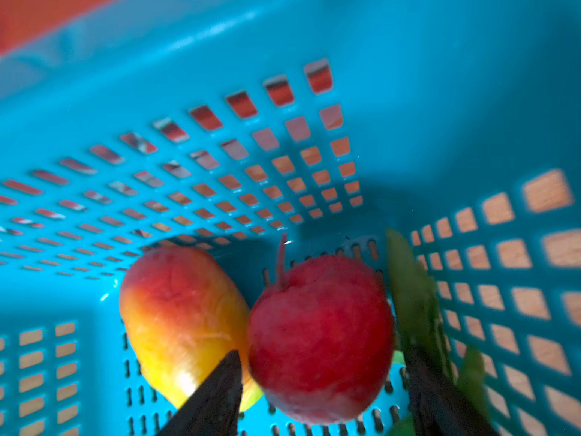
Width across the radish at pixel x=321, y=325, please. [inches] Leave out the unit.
2.3
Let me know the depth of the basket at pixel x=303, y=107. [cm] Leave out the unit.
6.8
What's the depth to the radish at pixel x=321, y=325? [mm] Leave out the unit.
91
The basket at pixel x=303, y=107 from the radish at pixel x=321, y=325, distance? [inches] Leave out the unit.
2.7
